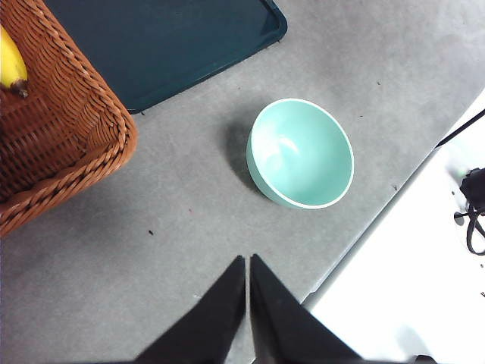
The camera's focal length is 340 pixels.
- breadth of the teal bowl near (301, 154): 0.119 metres.
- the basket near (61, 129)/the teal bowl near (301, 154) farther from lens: The teal bowl.
